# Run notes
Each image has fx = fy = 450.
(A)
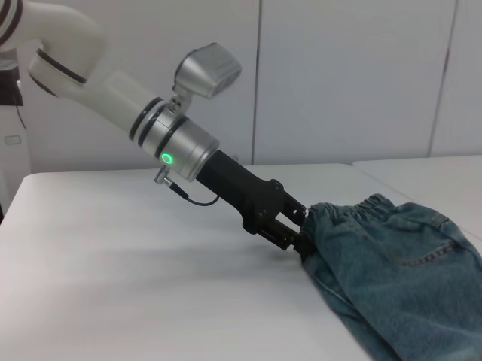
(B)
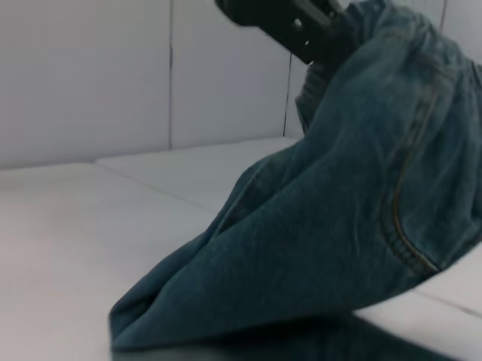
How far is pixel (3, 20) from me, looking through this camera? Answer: About 0.689m.
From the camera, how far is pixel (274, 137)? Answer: About 1.165m.
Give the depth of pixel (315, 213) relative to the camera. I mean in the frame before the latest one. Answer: About 0.505m.
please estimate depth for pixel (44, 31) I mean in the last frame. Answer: About 0.731m.
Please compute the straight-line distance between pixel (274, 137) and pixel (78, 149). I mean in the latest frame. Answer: About 0.509m.
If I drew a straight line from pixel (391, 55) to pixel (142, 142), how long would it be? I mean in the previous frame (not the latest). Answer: About 0.557m.
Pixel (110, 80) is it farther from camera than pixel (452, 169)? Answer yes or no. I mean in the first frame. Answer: No.
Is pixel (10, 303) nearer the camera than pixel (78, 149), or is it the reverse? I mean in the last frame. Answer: Pixel (10, 303).
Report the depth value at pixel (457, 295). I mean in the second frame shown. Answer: About 0.431m.
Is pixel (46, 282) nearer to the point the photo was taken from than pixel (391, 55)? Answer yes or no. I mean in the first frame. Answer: Yes.
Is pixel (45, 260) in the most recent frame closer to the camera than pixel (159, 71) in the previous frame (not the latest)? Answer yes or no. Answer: Yes.
